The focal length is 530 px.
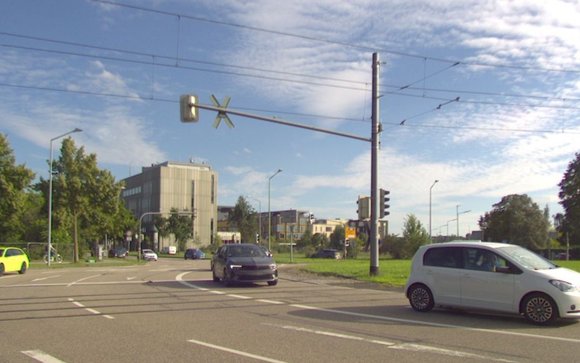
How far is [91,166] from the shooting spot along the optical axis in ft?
143

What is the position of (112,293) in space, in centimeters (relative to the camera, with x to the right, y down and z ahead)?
(-558, 340, 1619)

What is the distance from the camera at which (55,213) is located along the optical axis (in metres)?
42.5

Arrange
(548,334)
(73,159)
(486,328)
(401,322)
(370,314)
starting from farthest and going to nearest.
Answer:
(73,159) → (370,314) → (401,322) → (486,328) → (548,334)

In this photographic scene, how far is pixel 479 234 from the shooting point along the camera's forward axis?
249ft

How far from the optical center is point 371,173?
2112 centimetres

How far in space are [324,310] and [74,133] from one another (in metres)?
33.5

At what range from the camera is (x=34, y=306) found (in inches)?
497

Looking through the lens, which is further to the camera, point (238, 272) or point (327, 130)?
point (327, 130)

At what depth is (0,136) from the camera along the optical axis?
3644 centimetres

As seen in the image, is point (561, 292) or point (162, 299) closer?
point (561, 292)

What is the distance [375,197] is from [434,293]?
10054 millimetres

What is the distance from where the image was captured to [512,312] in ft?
32.2

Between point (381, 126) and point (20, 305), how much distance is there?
14.3m

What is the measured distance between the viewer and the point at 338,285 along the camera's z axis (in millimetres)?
18554

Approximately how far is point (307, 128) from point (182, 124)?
15.2 feet

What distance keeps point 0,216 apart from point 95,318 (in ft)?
91.6

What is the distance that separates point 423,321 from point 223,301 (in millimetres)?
5578

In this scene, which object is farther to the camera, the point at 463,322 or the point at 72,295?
the point at 72,295

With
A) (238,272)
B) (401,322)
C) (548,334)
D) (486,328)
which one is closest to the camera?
(548,334)

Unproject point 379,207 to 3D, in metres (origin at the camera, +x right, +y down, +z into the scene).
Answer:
(3.50, 1.01, 21.14)

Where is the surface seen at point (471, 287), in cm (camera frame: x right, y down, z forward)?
(352, 200, 1037)

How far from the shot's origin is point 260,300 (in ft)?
45.7
